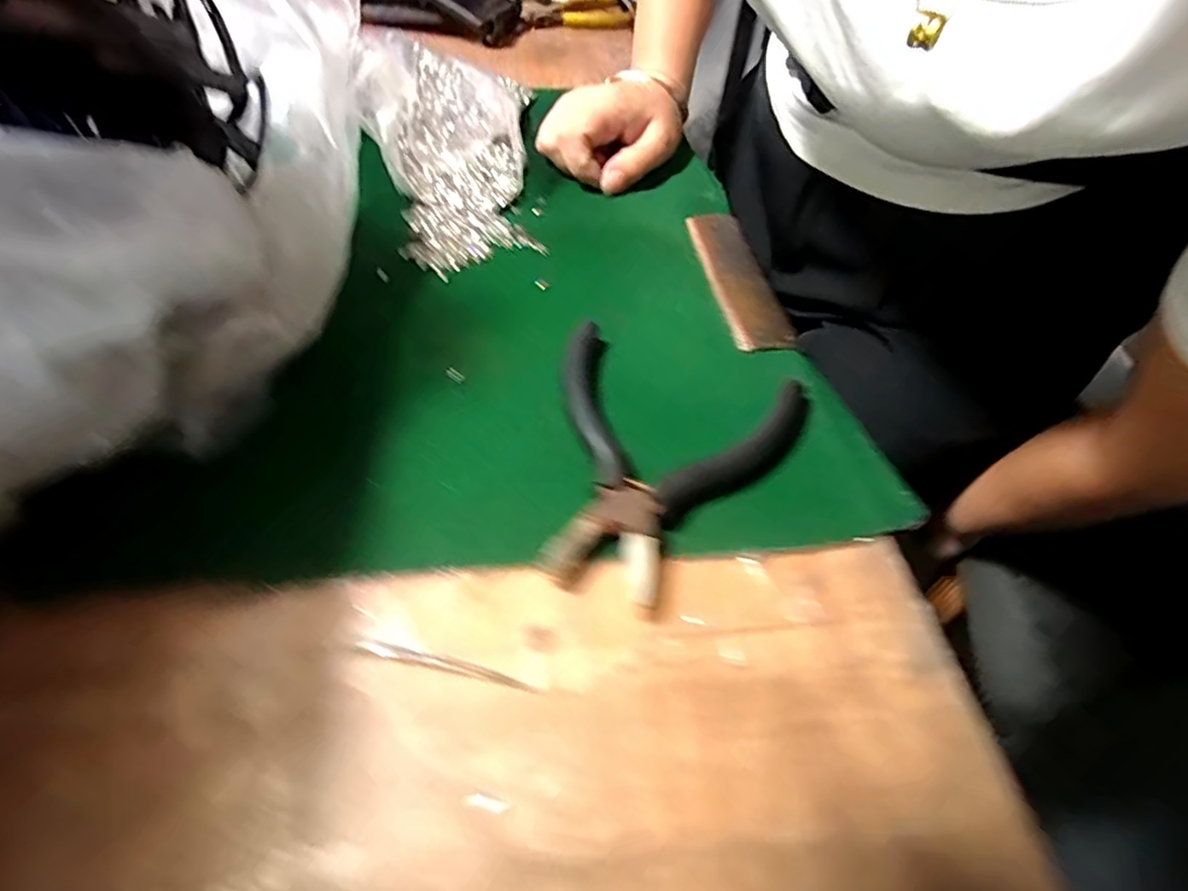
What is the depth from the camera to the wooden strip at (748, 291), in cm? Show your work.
Edge pixels: (704, 214), (771, 349)
Actual span parallel to the image plane ≈ 8.2 cm
Span in pixels = √((771 - 704)² + (349 - 214)²) = 151 px
Focal length ≈ 600 px
Distance = focal length · actual span / span in pixels = 600 · 8.2 / 151 = 32.6 cm
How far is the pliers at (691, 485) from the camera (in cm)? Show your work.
Edge pixels: (604, 341), (539, 566)
Actual span parallel to the image plane ≈ 9.2 cm
Span in pixels = √((604 - 539)² + (566 - 341)²) = 234 px
Distance = focal length · actual span / span in pixels = 600 · 9.2 / 234 = 23.6 cm
